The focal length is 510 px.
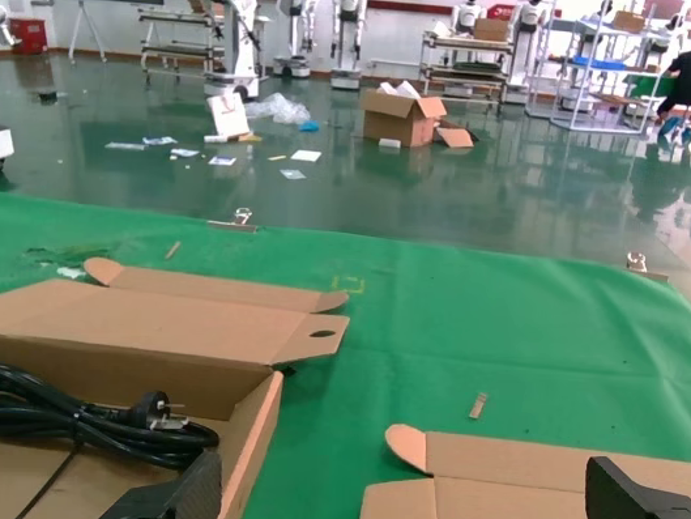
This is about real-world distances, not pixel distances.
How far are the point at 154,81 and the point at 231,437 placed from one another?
5.84 metres

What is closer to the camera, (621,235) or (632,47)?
(621,235)

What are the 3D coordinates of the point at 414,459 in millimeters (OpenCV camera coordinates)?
(52, 149, 381)

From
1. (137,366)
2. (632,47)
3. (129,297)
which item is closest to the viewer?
(137,366)

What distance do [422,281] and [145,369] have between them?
34.8 cm

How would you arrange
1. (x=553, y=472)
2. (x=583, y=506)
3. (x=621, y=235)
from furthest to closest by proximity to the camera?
(x=621, y=235) → (x=553, y=472) → (x=583, y=506)

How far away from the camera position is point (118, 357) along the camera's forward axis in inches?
16.02

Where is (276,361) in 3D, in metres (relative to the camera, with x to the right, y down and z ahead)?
(-0.053, 0.078, 0.398)

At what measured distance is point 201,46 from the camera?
557.7 cm

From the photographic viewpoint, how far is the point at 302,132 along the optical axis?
170.37 inches

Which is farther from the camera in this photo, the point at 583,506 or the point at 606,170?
the point at 606,170

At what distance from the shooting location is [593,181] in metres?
3.65

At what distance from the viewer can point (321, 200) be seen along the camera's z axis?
10.304 feet

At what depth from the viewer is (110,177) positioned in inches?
127.56

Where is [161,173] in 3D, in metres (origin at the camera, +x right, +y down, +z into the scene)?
(-1.192, -0.561, 3.373)

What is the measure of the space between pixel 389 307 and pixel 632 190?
3607mm

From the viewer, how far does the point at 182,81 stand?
18.346 feet

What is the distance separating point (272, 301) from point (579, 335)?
0.34 m

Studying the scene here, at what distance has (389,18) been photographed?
540.8 centimetres

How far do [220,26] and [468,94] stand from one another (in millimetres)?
2633

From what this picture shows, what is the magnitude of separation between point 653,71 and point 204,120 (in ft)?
13.45

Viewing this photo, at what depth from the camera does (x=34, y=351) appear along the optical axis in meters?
0.41

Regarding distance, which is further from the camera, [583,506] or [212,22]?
[212,22]
